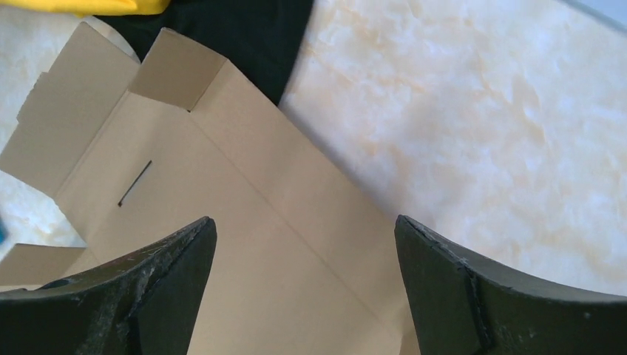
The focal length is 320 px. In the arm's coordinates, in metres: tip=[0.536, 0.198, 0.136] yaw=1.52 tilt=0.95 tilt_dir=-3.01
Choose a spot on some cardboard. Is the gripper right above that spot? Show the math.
Cardboard: pixel (166, 148)
Where the gripper would land: (340, 214)
Error right in the picture ~ -0.163 m
Error up in the picture ~ 0.058 m
Picture right, in the arm's axes = (cos(yaw), sin(yaw)) = (cos(1.52), sin(1.52)) = (0.051, 0.999)
Picture up, in the arm's axes = (-sin(yaw), cos(yaw)) = (-0.999, 0.051)
Move = error right * picture right + error up * picture up = -0.163 * (0.051, 0.999) + 0.058 * (-0.999, 0.051) = (-0.066, -0.160) m
Goal = tip + move = (0.536, 0.198) + (-0.066, -0.160) = (0.470, 0.038) m
Length of the move = sqrt((-0.066)**2 + (-0.160)**2) = 0.173 m
Lined up (within 0.02 m)? 0.173 >= 0.02, so no
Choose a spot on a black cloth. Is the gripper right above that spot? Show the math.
Black cloth: pixel (251, 29)
Where the gripper would land: (340, 214)
Error right in the picture ~ -0.073 m
Error up in the picture ~ 0.152 m
Picture right, in the arm's axes = (cos(yaw), sin(yaw)) = (cos(1.52), sin(1.52)) = (0.051, 0.999)
Picture up, in the arm's axes = (-sin(yaw), cos(yaw)) = (-0.999, 0.051)
Move = error right * picture right + error up * picture up = -0.073 * (0.051, 0.999) + 0.152 * (-0.999, 0.051) = (-0.156, -0.065) m
Goal = tip + move = (0.536, 0.198) + (-0.156, -0.065) = (0.380, 0.133) m
Length of the move = sqrt((-0.156)**2 + (-0.065)**2) = 0.169 m
Lined up (within 0.02 m)? 0.169 >= 0.02, so no
